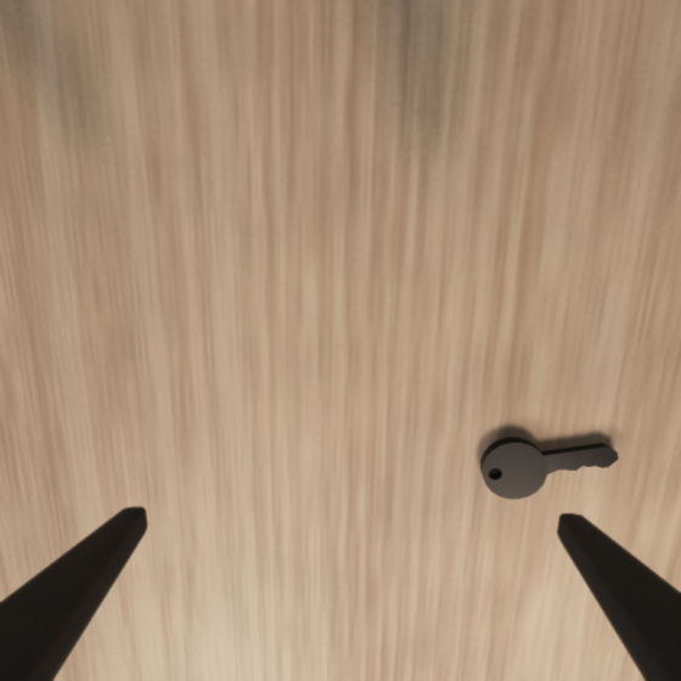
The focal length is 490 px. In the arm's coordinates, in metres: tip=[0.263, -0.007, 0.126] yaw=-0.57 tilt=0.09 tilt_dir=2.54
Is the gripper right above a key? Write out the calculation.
Key: at (535, 465)
Spot straight below the gripper: (368, 399)
Gap right in the image ≈ 0.050 m
Gap up in the image ≈ -0.018 m
Image right, in the arm's axes = (cos(yaw), sin(yaw)) = (cos(-0.57), sin(-0.57)) = (0.842, -0.540)
Image up, in the arm's axes = (-sin(yaw), cos(yaw)) = (0.540, 0.842)
Move = gap right * image right + gap up * image up = 0.050 * (0.842, -0.540) + (-0.018) * (0.540, 0.842) = (0.032, -0.042) m
Target = tip + move = (0.263, -0.007) + (0.032, -0.042) = (0.295, -0.049) m
Length of the move = sqrt(0.032^2 + (-0.042)^2) = 0.053 m
Lined up (within 0.02 m)? 0.053 >= 0.02, so no
